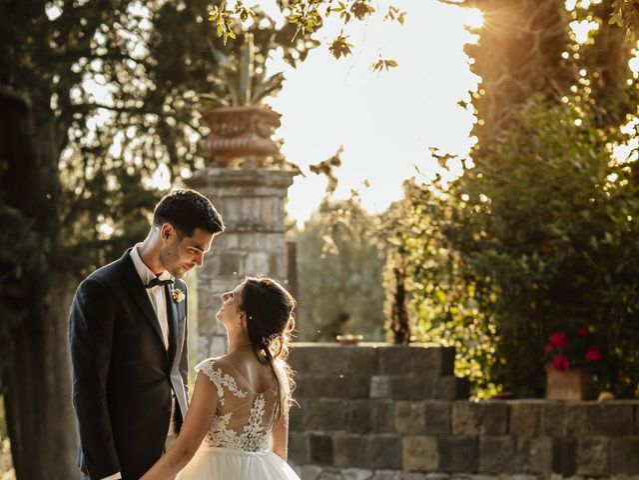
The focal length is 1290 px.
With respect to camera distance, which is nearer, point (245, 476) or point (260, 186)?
point (245, 476)

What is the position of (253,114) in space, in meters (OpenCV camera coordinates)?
(-0.49, -0.92, 9.48)

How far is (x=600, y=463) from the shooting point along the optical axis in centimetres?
858

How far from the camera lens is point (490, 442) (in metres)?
8.87

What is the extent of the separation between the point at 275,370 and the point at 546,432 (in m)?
4.73

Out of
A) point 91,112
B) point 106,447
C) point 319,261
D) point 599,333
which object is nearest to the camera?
point 106,447

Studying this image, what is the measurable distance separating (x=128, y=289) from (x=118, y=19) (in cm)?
761

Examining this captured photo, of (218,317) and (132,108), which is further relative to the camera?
(132,108)

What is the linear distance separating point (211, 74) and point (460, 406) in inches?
182

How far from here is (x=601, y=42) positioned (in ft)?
33.6

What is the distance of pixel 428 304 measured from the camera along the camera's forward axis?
10.2 m

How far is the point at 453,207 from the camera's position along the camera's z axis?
9.48 meters

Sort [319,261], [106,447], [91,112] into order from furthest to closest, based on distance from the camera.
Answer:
1. [319,261]
2. [91,112]
3. [106,447]

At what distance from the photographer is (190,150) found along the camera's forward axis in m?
12.4

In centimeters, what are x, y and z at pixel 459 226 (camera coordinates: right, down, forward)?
(101, -10, 932)

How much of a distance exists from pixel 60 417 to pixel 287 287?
3585 mm

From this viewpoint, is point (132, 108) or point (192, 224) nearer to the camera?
point (192, 224)

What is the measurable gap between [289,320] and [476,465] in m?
4.75

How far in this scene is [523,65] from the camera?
10406mm

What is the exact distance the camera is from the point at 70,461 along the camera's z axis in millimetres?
11789

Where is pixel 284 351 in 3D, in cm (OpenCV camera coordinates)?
(-12, 39, 454)

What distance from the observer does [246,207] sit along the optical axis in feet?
30.8

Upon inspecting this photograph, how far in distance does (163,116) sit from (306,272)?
1551cm
